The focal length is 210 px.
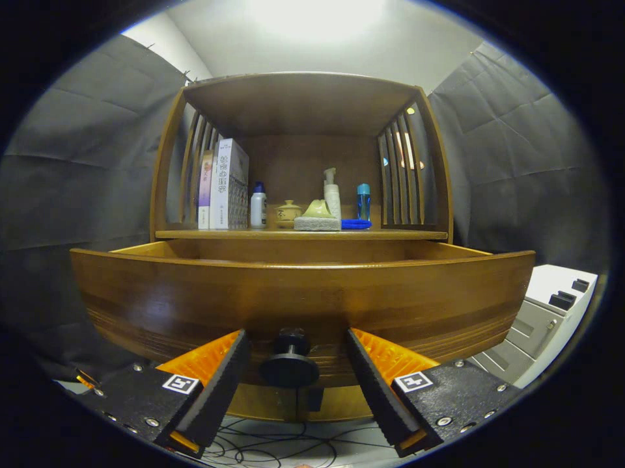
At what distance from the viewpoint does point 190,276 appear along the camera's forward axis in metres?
0.133

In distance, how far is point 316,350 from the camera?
14.3cm

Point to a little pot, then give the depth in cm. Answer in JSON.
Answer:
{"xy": [288, 212], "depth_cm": 54.0}

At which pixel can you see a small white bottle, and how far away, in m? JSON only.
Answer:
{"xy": [258, 207], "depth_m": 0.520}

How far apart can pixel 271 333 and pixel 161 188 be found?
1.162ft

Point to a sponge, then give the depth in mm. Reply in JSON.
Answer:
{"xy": [317, 223], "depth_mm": 321}

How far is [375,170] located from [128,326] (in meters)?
0.767

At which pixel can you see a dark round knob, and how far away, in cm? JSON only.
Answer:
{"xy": [290, 364], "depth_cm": 10.2}

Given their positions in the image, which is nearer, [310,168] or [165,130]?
[165,130]

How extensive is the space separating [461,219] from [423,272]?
1115mm

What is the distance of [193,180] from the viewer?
44.6 cm

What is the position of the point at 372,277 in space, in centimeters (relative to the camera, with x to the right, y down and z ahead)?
(4.2, 3.4, 14.1)

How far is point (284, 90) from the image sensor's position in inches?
15.16

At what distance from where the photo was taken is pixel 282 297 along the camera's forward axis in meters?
0.139

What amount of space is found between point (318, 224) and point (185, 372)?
0.278m

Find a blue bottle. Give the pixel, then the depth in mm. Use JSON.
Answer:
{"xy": [363, 201], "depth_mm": 582}

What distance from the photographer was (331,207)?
0.586 meters

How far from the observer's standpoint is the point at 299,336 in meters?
0.132

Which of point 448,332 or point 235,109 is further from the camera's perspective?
point 235,109

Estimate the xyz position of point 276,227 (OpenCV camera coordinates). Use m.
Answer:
(-0.105, -0.021, 0.614)

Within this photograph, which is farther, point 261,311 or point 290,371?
point 261,311

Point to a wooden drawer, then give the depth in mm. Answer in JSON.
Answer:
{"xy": [303, 299], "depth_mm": 139}

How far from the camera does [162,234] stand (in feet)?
1.013
